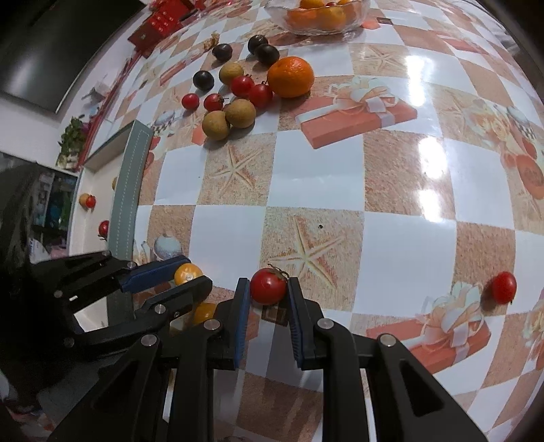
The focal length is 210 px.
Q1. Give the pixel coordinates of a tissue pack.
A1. no tissue pack visible

Q2. please estimate depth for the point at (405, 129)
In centimetres, please.
A2. 11.4

Q3. For this image, determine the depth of the red tomato at (268, 285). In centimetres, please.
A3. 11.6

